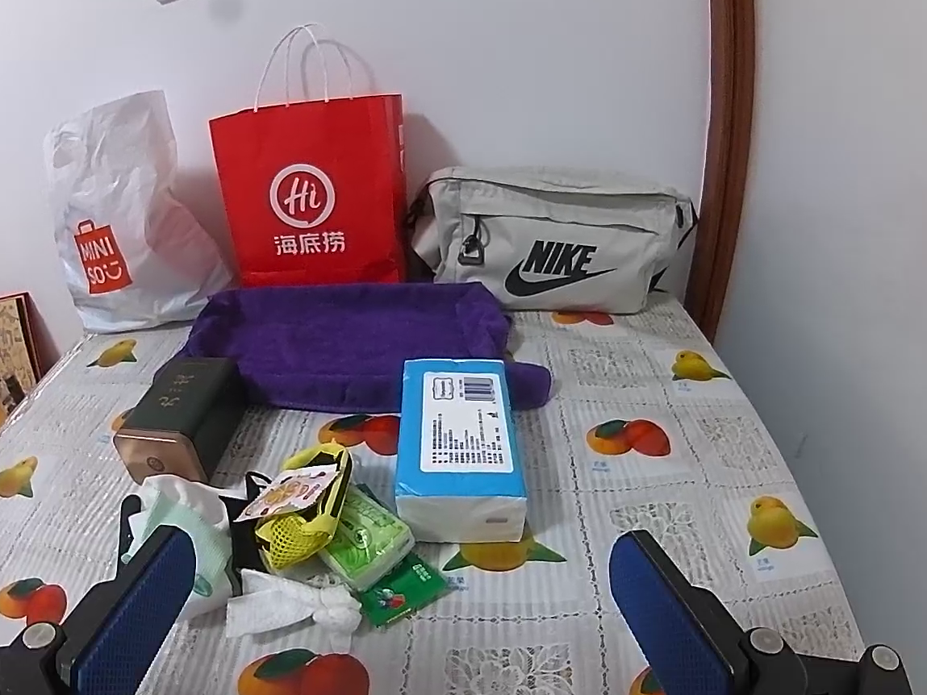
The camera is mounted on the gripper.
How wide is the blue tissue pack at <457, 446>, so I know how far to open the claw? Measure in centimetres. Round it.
Around 9 centimetres across.
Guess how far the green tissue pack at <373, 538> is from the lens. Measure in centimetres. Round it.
I'd say 31 centimetres.
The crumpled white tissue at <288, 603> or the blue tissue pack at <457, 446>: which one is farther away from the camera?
It's the blue tissue pack.
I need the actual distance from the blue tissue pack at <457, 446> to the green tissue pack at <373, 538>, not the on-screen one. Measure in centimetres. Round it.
Somewhere around 9 centimetres.
